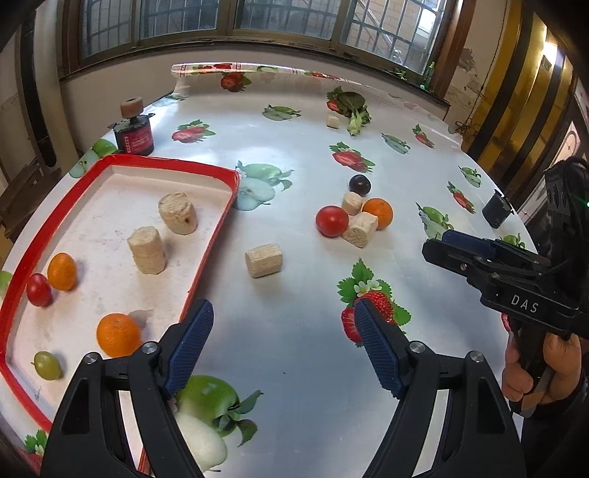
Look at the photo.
The distance between the lens and the point at 210,311 is 10.9 cm.
In the real scene, the point at 210,311 and the point at 379,416 are separated by 15.5 cm, point to point.
Of the pair the point at 239,326 and the point at 109,134, the one farther out is the point at 109,134.
Of the point at 131,389 and the point at 379,416, nearest the camera position is the point at 131,389.
